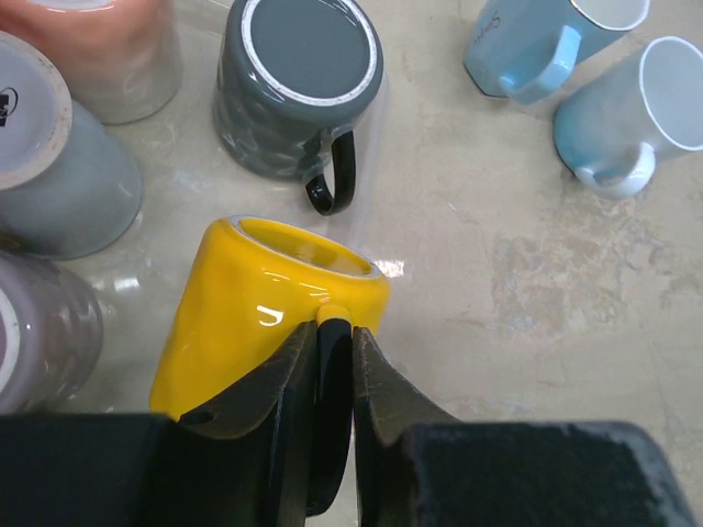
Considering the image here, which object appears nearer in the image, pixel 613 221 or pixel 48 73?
pixel 48 73

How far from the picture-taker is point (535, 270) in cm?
35.7

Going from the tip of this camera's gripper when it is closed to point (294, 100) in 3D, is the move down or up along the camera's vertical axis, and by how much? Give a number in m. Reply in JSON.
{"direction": "up", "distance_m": 0.106}

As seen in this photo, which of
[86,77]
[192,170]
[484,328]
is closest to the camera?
[86,77]

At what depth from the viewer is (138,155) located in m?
0.266

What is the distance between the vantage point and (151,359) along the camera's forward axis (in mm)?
254

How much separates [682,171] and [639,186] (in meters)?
0.191

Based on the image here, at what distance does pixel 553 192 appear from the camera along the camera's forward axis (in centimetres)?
37.3

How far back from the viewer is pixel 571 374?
0.356m

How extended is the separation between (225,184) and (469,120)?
205 mm

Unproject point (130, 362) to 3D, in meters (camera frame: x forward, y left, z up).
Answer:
(0.250, 0.135, -0.056)

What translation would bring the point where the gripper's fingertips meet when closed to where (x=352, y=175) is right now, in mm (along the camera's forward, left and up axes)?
(95, -4, 77)

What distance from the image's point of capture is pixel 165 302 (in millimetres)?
261

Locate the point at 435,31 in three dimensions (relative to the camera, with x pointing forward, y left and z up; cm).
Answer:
(35.3, -6.4, 19.6)

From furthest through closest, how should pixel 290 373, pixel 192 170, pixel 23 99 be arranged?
pixel 192 170, pixel 23 99, pixel 290 373

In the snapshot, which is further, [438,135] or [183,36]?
[438,135]

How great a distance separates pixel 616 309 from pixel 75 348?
409 mm

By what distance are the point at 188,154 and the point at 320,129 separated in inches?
4.09

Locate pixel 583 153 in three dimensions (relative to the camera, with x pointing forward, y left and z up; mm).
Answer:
(354, -188, 95)

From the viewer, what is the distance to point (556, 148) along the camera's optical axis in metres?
0.380

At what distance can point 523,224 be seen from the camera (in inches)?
14.09

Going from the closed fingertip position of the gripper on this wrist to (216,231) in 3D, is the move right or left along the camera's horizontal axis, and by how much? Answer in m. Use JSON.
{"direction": "left", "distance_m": 0.046}

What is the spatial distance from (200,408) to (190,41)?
0.931 ft

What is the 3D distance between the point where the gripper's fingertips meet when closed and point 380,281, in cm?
3.3

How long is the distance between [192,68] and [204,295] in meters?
0.196

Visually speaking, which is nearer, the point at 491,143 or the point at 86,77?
the point at 86,77

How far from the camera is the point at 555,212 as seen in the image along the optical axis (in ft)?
1.217
